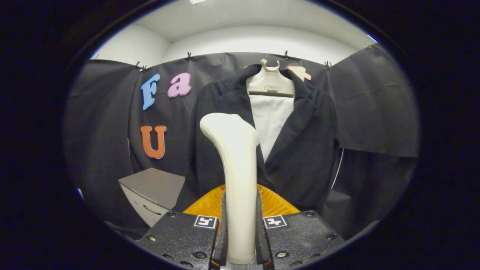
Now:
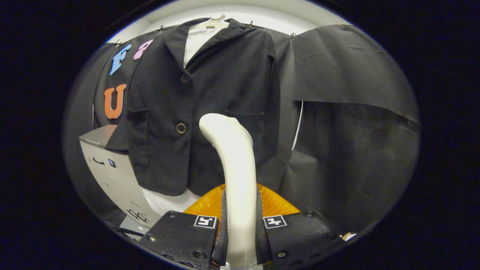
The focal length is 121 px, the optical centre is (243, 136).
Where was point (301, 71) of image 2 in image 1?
[343, 114]
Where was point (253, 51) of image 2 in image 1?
[325, 137]
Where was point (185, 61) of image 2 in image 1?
[263, 155]
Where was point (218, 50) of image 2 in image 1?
[295, 140]
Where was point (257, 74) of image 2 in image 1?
[327, 165]
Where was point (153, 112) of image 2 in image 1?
hidden
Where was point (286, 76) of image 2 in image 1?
hidden
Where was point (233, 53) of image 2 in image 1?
[309, 144]
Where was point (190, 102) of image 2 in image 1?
hidden
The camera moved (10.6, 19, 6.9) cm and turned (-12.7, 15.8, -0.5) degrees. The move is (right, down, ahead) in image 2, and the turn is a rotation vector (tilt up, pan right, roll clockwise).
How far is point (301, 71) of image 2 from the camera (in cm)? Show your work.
Match in image 1: (343, 114)
Lens distortion: too large to triangulate
Depth: about 59.9 cm
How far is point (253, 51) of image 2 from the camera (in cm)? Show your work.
Match in image 1: (325, 137)
Lens distortion: too large to triangulate
Depth: about 22.8 cm
